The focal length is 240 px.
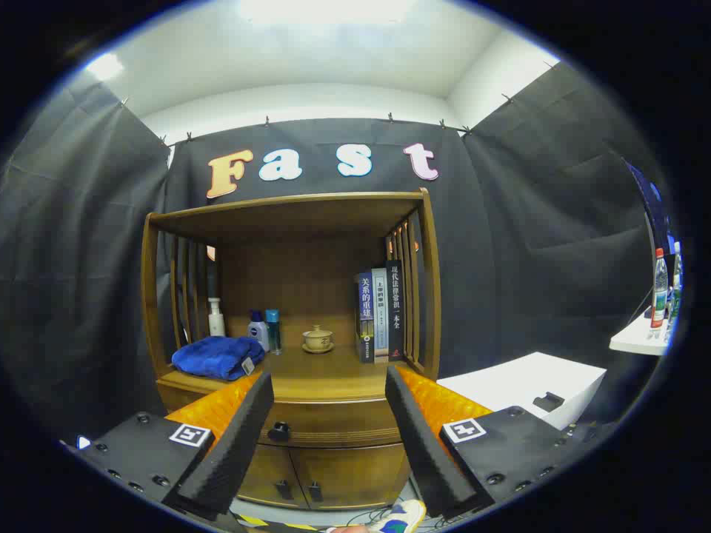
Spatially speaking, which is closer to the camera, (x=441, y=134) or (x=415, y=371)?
(x=415, y=371)

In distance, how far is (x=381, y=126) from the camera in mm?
1293

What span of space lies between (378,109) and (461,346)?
5.847 ft

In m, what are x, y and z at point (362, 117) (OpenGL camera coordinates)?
(0.078, 1.145, -1.331)

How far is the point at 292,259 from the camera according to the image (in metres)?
0.757

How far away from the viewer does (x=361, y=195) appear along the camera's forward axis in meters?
0.419

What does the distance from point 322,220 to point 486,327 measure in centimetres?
108.1

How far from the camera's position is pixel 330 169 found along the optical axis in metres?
1.222

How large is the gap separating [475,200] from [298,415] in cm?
139.5

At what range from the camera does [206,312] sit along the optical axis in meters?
0.599

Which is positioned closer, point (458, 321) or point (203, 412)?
point (203, 412)

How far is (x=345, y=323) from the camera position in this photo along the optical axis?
743 mm

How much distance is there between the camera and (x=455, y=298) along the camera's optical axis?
113.6 cm

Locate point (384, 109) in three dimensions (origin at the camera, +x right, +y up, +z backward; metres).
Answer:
(0.241, 1.265, -1.357)

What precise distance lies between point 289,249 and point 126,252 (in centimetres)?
94.3

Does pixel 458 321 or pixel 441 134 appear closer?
pixel 458 321

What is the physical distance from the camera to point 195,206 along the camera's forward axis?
1143mm

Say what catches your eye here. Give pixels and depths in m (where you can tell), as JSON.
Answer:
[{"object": "white pump bottle", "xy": [215, 316], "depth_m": 0.605}, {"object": "shoe", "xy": [401, 516]}, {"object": "small blue-capped bottle", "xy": [258, 329], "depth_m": 0.631}, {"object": "saucer", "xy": [319, 351], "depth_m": 0.635}]
